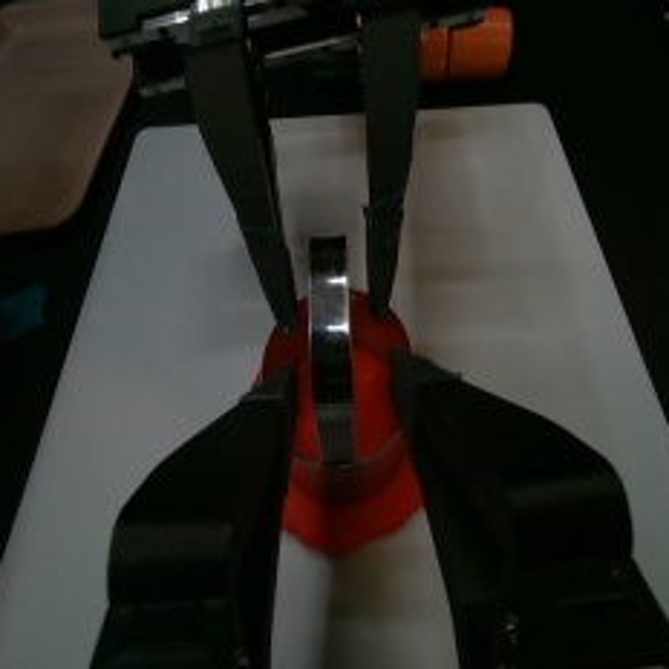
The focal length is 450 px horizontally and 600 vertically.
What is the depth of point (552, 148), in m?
0.262
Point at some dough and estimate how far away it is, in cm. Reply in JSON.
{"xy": [341, 508], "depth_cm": 16.5}
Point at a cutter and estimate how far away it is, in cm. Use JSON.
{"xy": [333, 321], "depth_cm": 11.8}
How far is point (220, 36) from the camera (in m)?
0.145
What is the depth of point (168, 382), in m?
0.202
